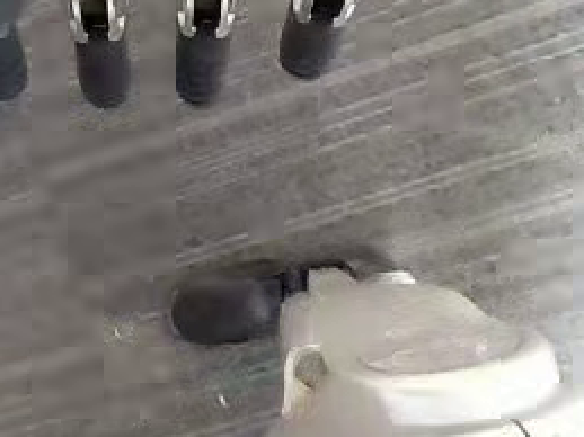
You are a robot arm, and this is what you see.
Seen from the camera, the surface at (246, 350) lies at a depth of 63 centimeters.
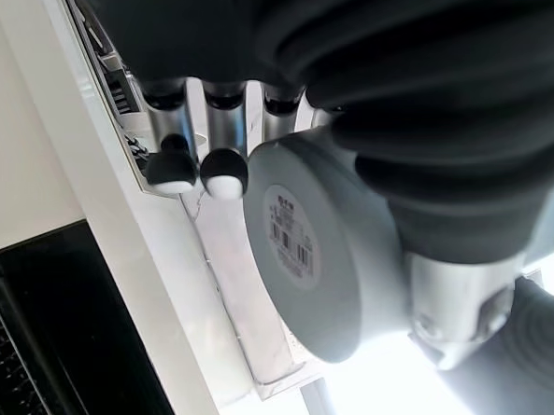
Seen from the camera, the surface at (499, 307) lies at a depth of 7 centimeters.
